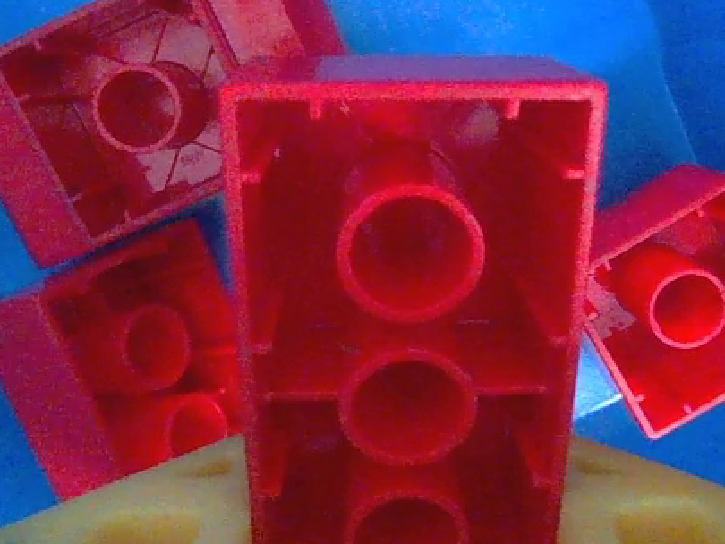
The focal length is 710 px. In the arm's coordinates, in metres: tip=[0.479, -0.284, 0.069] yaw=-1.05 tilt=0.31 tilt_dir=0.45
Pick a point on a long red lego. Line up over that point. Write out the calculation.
Long red lego: pixel (414, 317)
Where the gripper would land: (399, 474)
Gap right in the picture: about 0.002 m
Gap up in the picture: about 0.029 m
Picture right, in the arm's axes = (cos(yaw), sin(yaw)) = (cos(-1.05), sin(-1.05)) = (0.498, -0.867)
Picture up, in the arm's axes = (-sin(yaw), cos(yaw)) = (0.867, 0.498)
Move = gap right * picture right + gap up * picture up = 0.002 * (0.498, -0.867) + 0.029 * (0.867, 0.498) = (0.026, 0.013) m
Target = tip + move = (0.479, -0.284) + (0.026, 0.013) = (0.505, -0.271) m
Distance to move = sqrt(0.026^2 + 0.013^2) = 0.029 m
Already lined up (within 0.02 m)? 0.029 >= 0.02, so no
